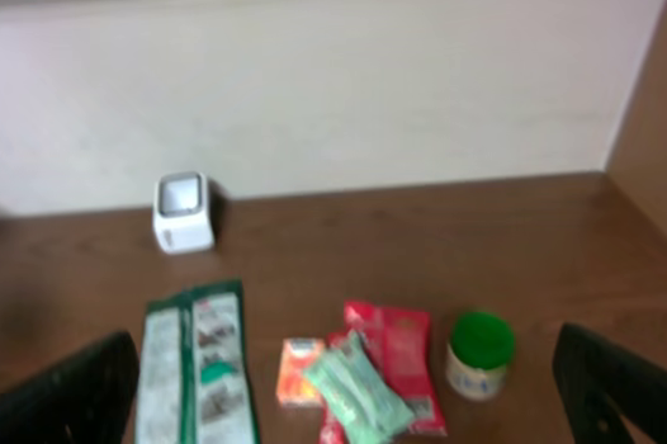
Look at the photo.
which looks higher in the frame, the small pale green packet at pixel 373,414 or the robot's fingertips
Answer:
The robot's fingertips
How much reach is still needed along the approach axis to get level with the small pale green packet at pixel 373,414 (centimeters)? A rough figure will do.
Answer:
About 23 cm
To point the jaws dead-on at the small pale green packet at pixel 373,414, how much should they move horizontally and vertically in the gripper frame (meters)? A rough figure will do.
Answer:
0.03 m to the right and 0.29 m down
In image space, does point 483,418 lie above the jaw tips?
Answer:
No
